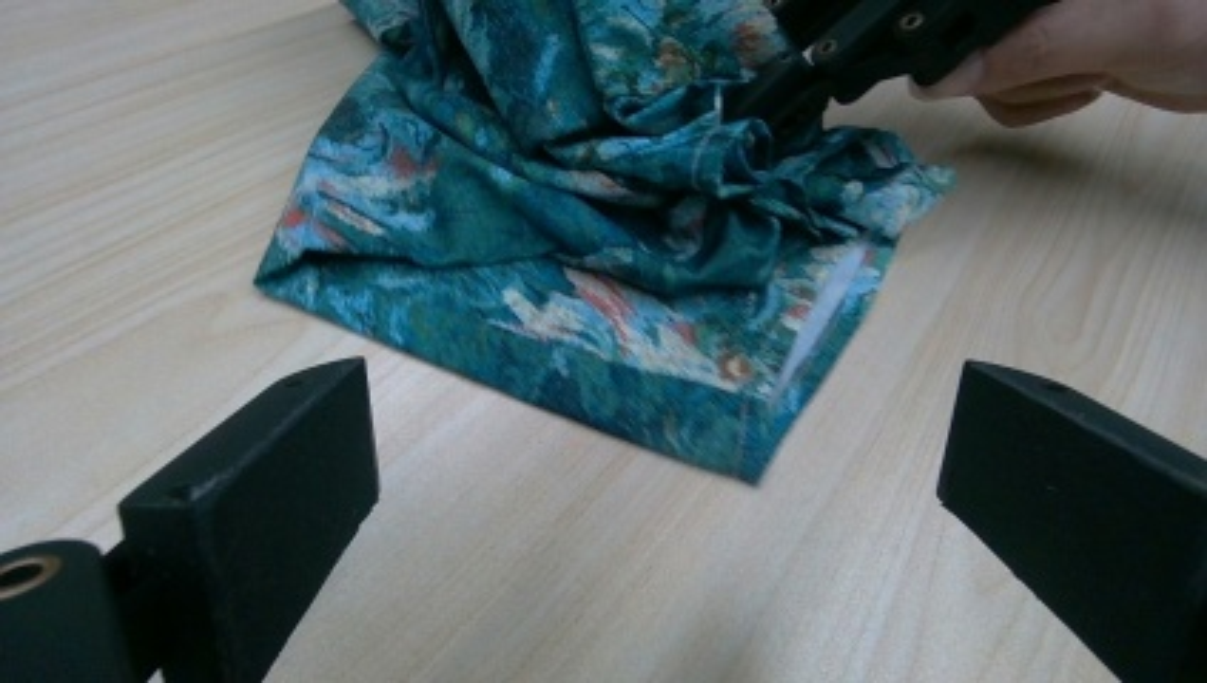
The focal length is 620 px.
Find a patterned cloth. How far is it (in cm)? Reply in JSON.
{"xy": [599, 243], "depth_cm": 18.0}
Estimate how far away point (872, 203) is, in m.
0.21
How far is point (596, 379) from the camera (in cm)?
16.0
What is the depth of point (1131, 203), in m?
0.24
